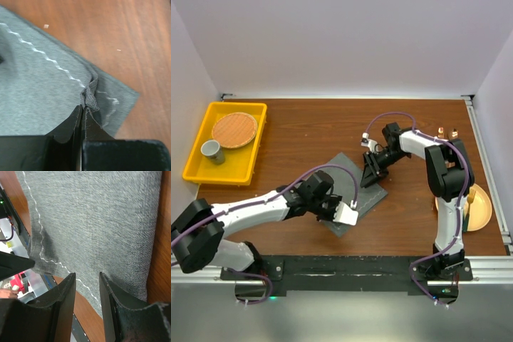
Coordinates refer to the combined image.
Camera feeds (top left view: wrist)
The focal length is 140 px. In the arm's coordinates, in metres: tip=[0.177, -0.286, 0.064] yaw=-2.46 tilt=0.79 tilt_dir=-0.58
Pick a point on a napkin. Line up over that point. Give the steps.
Napkin: pixel (28, 89)
Spot straight below the gripper: (89, 105)
Gap right in the image: about -0.105 m
Gap up in the image: about 0.013 m
Image right, in the arm's axes = (cos(yaw), sin(yaw)) = (cos(-2.46), sin(-2.46)) = (-0.777, -0.630)
Image up, in the arm's axes = (-sin(yaw), cos(yaw)) = (0.630, -0.777)
Move = gap right * image right + gap up * image up = -0.105 * (-0.777, -0.630) + 0.013 * (0.630, -0.777) = (0.090, 0.056) m
New position = tip + move = (0.177, -0.286) + (0.090, 0.056) = (0.267, -0.230) m
Length of the move = sqrt(0.090^2 + 0.056^2) = 0.106 m
Lined up already (within 0.02 m)? 0.106 >= 0.02, so no
